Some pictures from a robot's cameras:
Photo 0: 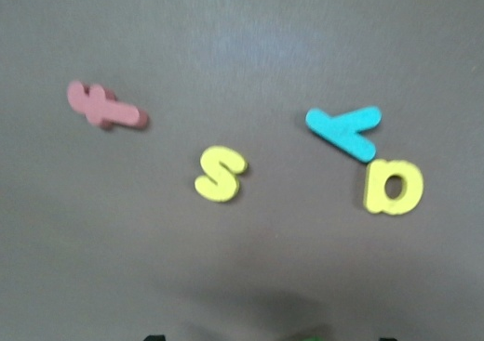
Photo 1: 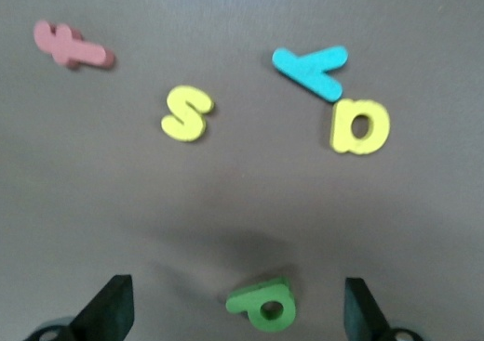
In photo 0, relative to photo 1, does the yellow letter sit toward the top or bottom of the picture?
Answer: Bottom
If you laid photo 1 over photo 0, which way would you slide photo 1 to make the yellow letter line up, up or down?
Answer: Down
